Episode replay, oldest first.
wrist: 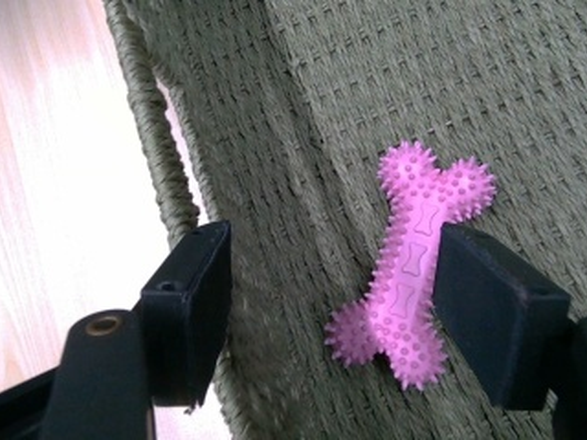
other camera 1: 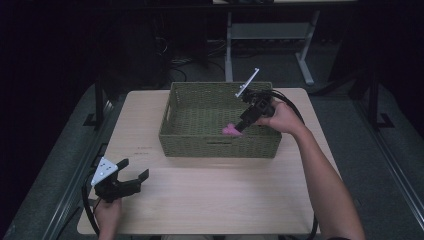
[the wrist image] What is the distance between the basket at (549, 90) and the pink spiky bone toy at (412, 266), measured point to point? 5.1 inches
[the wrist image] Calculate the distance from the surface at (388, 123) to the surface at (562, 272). 4.7 inches
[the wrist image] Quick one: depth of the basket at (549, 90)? 8.6 inches
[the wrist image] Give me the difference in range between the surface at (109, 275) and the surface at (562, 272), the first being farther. 1.9 inches
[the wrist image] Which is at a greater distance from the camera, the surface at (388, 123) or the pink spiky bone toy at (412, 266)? the surface at (388, 123)
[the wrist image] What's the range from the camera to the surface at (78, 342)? 2.5 inches
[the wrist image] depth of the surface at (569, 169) 8.3 inches
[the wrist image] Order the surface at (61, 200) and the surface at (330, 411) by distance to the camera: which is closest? the surface at (330, 411)
